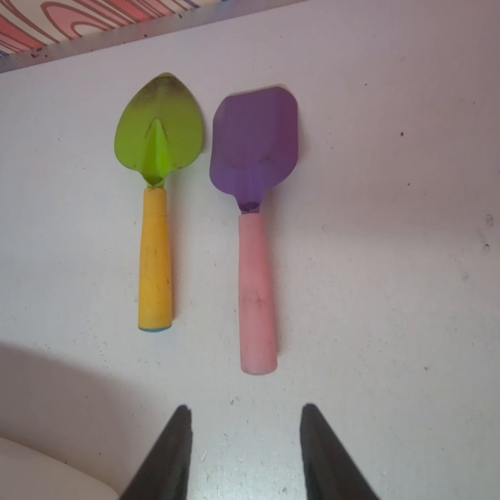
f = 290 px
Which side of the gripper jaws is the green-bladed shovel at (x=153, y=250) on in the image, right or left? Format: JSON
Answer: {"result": "left"}
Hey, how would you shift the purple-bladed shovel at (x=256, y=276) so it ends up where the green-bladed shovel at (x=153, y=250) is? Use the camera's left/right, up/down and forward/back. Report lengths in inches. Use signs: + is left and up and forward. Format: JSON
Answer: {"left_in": 3.0, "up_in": 0.7, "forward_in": 0.9}
